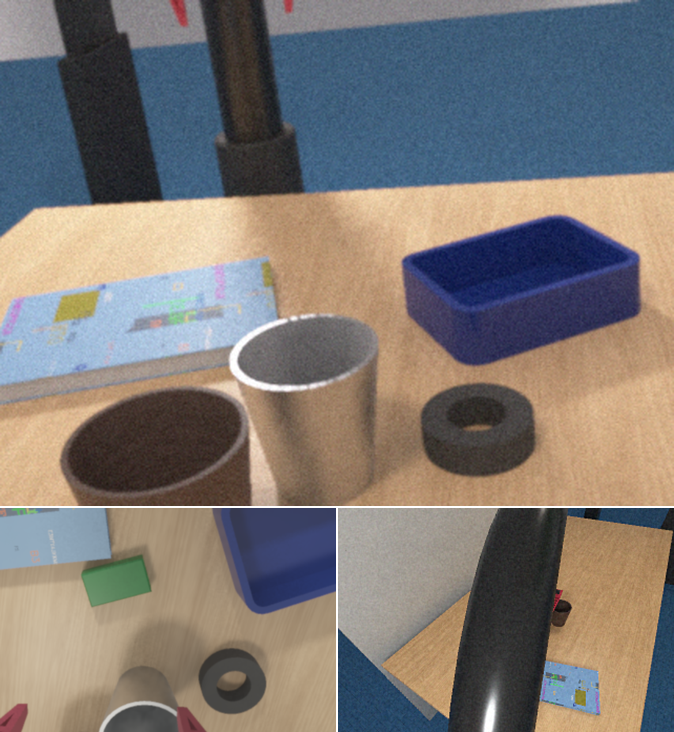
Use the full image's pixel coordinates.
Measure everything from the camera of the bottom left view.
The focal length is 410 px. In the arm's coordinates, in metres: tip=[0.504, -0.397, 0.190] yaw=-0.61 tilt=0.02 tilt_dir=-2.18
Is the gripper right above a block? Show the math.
Block: at (116, 581)
Going straight down, the gripper lands at: (120, 569)
Gap right in the image ≈ -0.003 m
Gap up in the image ≈ -0.011 m
Image right, in the arm's axes = (cos(yaw), sin(yaw)) = (cos(-0.61), sin(-0.61)) = (0.820, -0.573)
Image up, in the arm's axes = (-sin(yaw), cos(yaw)) = (0.573, 0.820)
Move = gap right × image right + gap up × image up = -0.003 × (0.820, -0.573) + (-0.011) × (0.573, 0.820) = (-0.009, -0.007) m
Goal = tip + move = (0.504, -0.397) + (-0.009, -0.007) = (0.495, -0.404) m
Distance to move = √((-0.009)² + (-0.007)²) = 0.011 m
Lined up (within 0.02 m)? 0.011 < 0.02, so yes
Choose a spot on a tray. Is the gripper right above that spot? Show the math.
Tray: at (305, 530)
Going straight down, the gripper lands at: (120, 569)
Gap right in the image ≈ 0.156 m
Gap up in the image ≈ 0.033 m
Image right, in the arm's axes = (cos(yaw), sin(yaw)) = (cos(-0.61), sin(-0.61)) = (0.820, -0.573)
Image up, in the arm's axes = (-sin(yaw), cos(yaw)) = (0.573, 0.820)
Move = gap right × image right + gap up × image up = 0.156 × (0.820, -0.573) + 0.033 × (0.573, 0.820) = (0.147, -0.062) m
Goal = tip + move = (0.504, -0.397) + (0.147, -0.062) = (0.651, -0.459) m
Distance to move = √(0.147² + (-0.062)²) = 0.160 m
Lined up (within 0.02 m)? 0.160 ≥ 0.02, so no
